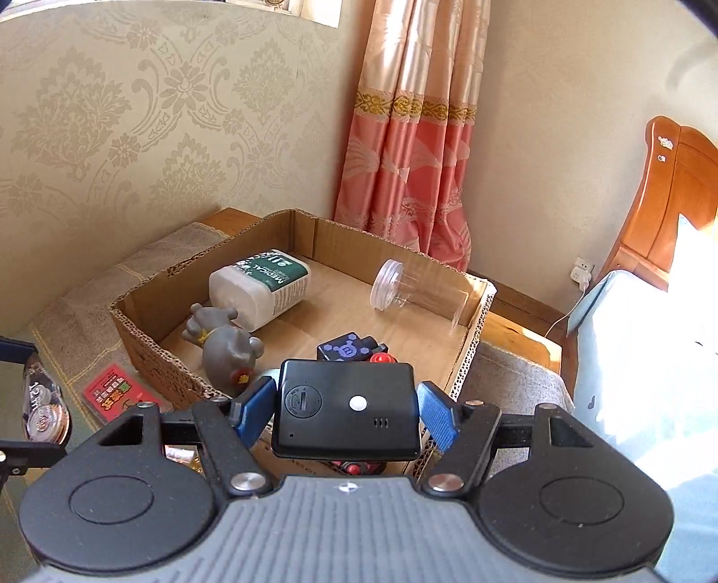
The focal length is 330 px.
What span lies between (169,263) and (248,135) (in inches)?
11.36

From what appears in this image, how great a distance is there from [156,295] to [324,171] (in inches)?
25.39

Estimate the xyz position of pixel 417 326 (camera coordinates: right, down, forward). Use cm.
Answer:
(7.4, 1.9, 34.6)

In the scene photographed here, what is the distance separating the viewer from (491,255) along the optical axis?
1314 millimetres

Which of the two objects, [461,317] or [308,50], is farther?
[308,50]

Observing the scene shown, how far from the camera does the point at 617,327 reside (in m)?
0.740

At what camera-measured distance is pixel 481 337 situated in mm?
363

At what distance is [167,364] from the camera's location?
19.3cm

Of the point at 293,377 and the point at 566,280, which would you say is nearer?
the point at 293,377

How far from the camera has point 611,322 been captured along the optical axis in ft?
2.585

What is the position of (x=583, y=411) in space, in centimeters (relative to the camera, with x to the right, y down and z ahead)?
(64.1, 28.1, 71.0)

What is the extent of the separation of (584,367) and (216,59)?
1.183 m

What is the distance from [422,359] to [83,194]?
1.432 ft

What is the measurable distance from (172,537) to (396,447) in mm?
91

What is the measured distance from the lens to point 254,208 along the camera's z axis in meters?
0.631

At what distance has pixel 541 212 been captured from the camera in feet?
3.682

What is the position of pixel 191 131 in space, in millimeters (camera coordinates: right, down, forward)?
(-230, -262, 405)

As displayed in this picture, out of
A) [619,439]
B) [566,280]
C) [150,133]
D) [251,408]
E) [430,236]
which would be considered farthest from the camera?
[566,280]

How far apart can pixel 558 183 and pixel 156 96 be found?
4.227 ft

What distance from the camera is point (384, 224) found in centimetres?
88.7

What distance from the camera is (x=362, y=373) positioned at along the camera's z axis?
0.439 ft

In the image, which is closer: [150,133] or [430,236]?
[150,133]

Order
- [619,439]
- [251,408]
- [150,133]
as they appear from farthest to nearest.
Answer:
[619,439] → [150,133] → [251,408]
